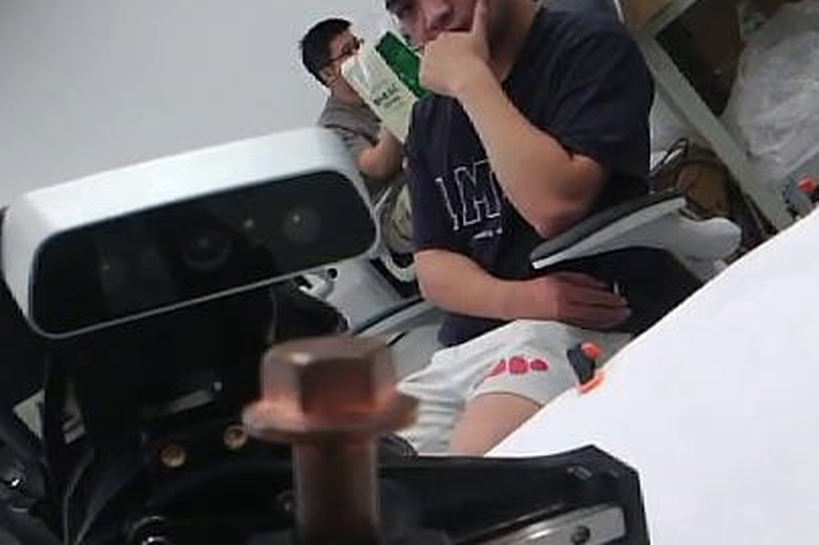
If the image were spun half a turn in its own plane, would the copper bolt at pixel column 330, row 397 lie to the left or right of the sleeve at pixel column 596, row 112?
right

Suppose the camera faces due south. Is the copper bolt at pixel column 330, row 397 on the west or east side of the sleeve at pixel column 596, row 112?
east

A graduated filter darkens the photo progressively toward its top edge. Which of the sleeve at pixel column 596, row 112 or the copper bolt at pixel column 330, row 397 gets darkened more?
the sleeve

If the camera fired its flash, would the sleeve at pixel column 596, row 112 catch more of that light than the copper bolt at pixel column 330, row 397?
no

